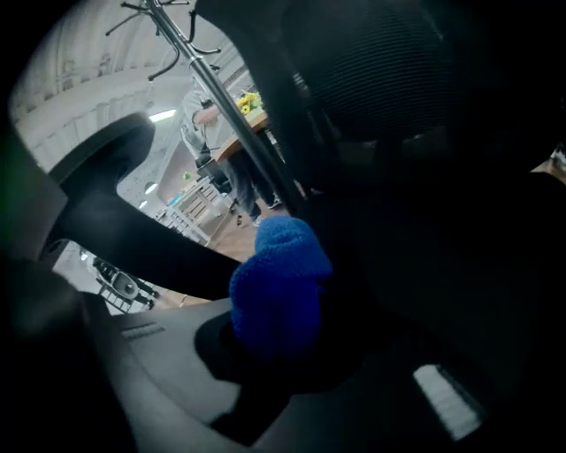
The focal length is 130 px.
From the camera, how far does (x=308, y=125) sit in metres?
0.136

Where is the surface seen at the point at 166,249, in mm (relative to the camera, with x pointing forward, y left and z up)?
(104, 113, -26)

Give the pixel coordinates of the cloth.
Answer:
[279,286]

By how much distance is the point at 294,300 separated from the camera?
63mm

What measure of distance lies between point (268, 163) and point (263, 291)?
1.203 ft

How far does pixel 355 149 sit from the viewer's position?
144 millimetres

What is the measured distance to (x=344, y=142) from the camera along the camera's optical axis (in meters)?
0.141

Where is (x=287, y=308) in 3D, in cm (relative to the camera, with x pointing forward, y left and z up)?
(6.1, -0.2, -4.3)

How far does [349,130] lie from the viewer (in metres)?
0.127

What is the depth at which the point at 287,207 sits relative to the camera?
1.513ft

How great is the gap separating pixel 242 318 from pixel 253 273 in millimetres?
25

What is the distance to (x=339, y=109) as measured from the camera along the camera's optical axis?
11.0 centimetres

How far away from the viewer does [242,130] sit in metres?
0.299
